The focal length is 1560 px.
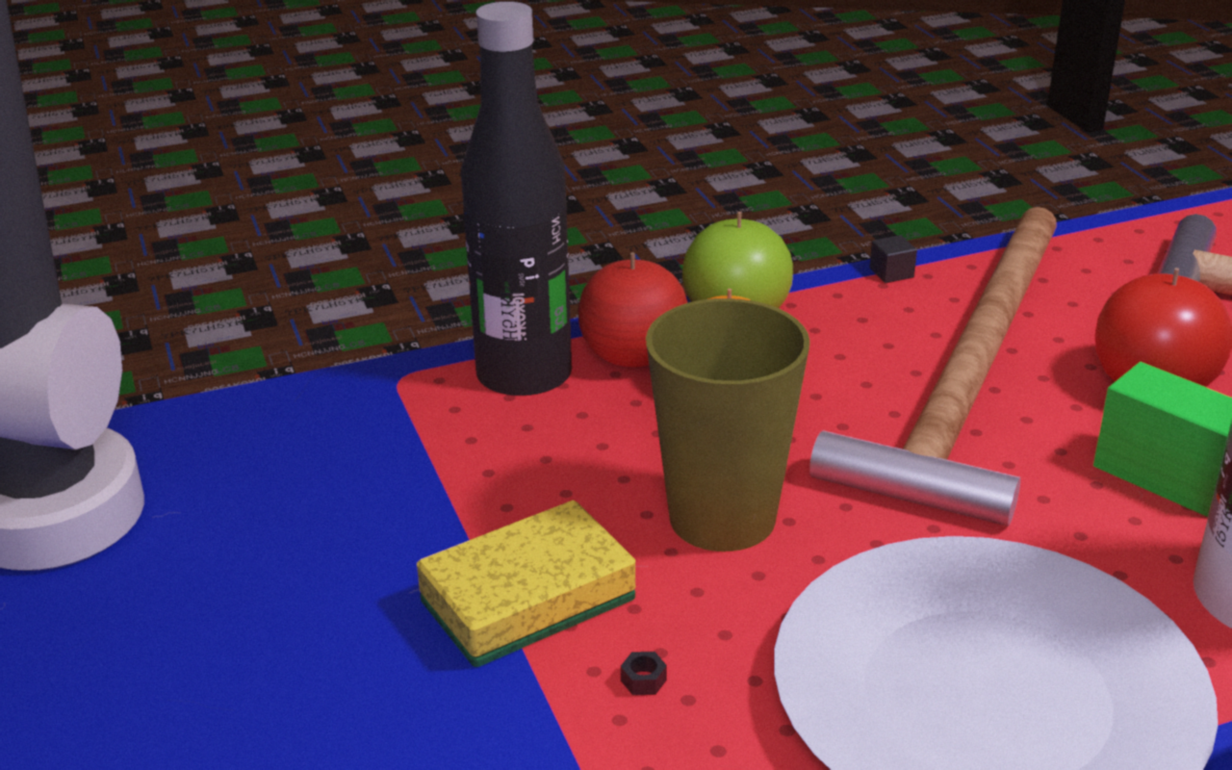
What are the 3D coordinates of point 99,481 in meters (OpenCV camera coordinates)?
(-0.272, 0.051, 0.825)

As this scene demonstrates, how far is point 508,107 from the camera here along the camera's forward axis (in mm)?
863

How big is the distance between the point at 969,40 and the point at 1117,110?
0.398 metres

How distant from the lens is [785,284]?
991 millimetres

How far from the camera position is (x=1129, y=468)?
34.02 inches

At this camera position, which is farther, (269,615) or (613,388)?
(613,388)

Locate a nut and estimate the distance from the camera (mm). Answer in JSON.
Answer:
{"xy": [643, 665], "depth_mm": 748}

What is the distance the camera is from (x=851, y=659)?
74.4 cm

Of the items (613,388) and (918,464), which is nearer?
(918,464)

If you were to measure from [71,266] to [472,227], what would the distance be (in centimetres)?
163.1

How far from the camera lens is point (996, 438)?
2.974 feet

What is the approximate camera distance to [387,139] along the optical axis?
272.2cm

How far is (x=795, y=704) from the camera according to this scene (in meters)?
0.708

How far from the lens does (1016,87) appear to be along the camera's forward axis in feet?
9.430

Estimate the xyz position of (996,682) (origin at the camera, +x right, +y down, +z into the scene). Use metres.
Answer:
(0.179, 0.140, 0.734)

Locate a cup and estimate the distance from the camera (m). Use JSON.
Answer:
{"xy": [724, 420], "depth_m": 0.766}

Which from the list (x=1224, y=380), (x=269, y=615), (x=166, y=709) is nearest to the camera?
(x=166, y=709)

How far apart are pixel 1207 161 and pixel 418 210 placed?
51.43 inches

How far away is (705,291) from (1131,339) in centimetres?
25.7
